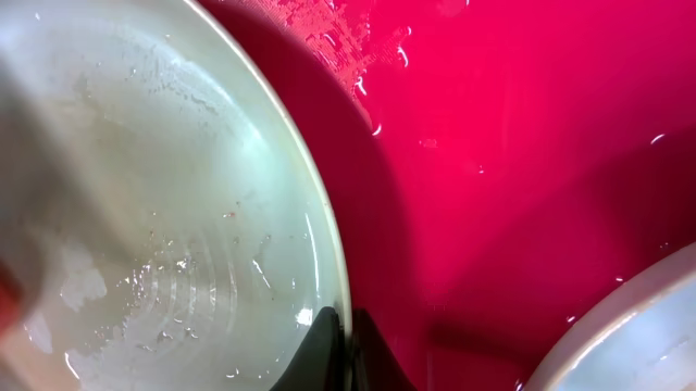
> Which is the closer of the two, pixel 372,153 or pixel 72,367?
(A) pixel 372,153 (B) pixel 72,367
A
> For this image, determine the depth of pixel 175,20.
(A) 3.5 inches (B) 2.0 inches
A
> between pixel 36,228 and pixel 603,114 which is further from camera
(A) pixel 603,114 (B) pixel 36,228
B
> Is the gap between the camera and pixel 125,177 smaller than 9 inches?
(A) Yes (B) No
A
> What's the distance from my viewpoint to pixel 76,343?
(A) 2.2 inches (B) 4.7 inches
B
